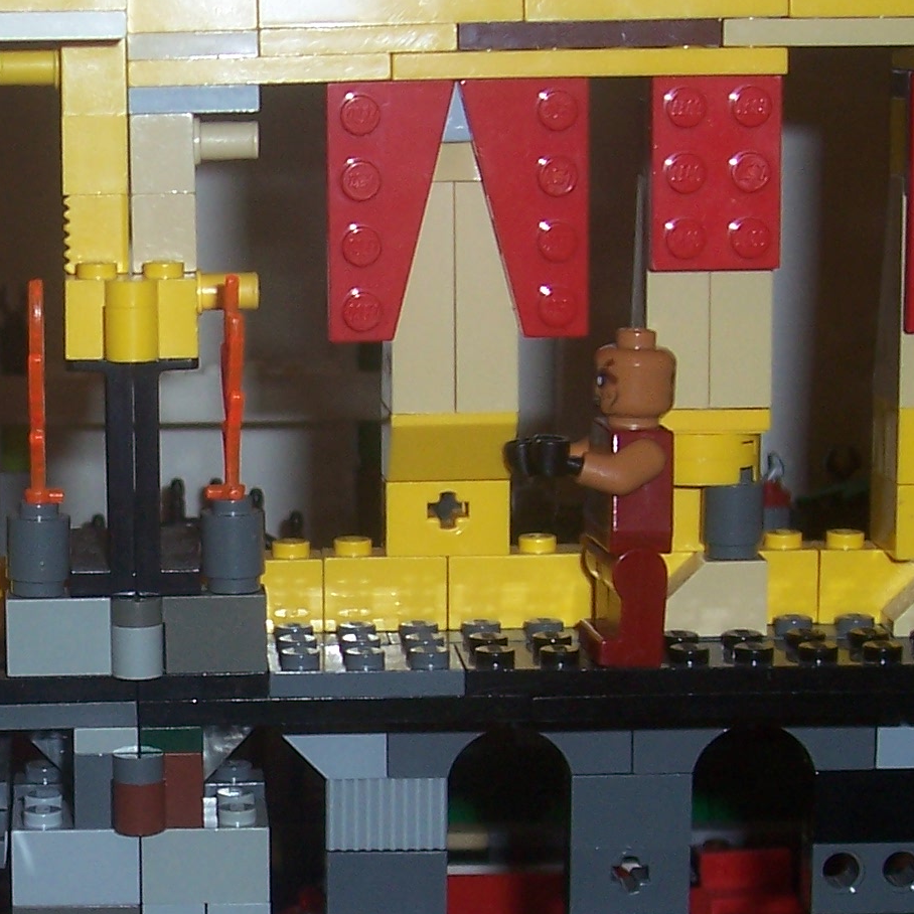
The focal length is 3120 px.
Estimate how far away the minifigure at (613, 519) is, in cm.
38.6
